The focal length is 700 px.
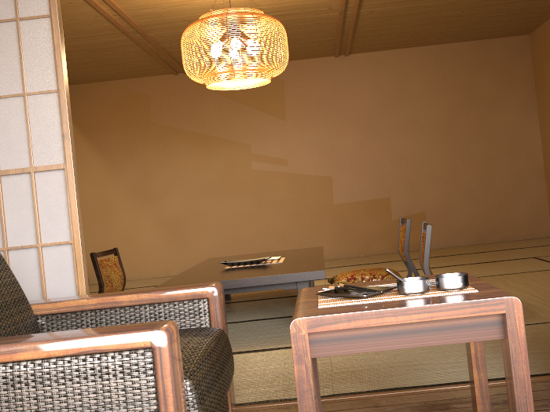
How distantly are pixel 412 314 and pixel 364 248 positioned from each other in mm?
6989

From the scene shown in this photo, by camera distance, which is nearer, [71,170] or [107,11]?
[71,170]

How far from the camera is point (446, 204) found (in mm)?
8476

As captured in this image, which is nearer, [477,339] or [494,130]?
[477,339]

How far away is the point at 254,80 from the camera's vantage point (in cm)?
552

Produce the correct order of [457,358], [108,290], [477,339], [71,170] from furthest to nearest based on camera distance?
[108,290]
[457,358]
[71,170]
[477,339]

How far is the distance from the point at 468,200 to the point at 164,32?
4.19 meters

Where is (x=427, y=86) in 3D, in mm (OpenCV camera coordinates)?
(1872, -1471, 8477)

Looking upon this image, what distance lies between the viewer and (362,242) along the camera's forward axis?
855 cm

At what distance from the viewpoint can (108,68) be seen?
26.3 ft

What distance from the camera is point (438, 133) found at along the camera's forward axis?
8470 millimetres

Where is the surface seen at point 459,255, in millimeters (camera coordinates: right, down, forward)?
(1981, 532, 7433)

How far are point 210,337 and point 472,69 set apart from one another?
7203 millimetres

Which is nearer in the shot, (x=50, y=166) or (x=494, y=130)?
(x=50, y=166)

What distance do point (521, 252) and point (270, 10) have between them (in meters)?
3.51

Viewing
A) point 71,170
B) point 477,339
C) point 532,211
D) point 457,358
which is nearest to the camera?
point 477,339

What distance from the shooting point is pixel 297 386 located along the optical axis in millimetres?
1627

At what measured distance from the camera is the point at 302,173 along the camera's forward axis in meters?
8.59

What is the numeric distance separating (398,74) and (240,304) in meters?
4.22

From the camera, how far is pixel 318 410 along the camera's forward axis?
6.87ft

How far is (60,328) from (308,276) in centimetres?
193

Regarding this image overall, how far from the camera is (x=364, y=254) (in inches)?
337

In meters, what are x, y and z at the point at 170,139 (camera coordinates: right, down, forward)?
(-1.30, -0.83, 8.69)
